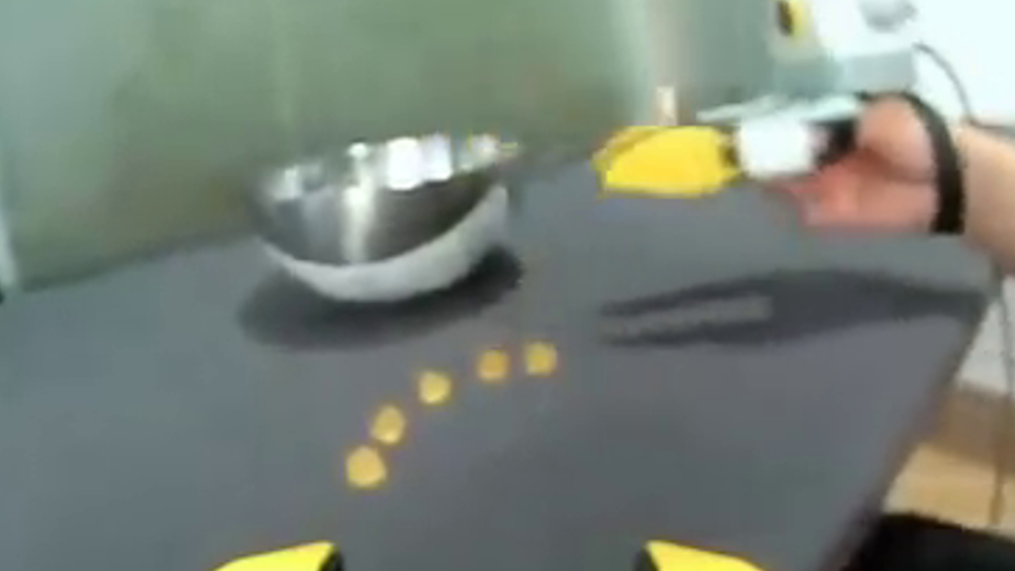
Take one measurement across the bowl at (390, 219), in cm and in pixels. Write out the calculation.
Actual span ≈ 15.1 cm
Edge pixels: (255, 218), (507, 218)
Span in the image = 507 − 255 = 252 px
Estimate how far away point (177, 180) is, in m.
0.658
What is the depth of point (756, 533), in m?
0.164
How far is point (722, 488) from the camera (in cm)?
18.8
